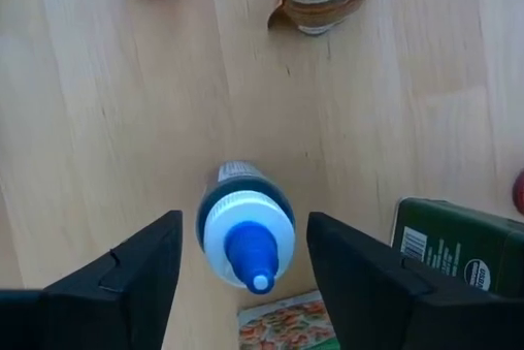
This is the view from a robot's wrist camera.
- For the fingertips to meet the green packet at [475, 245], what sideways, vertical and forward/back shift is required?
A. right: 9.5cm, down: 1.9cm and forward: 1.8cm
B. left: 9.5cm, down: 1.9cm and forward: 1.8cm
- A.
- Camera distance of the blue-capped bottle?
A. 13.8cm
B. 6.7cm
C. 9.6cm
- C.
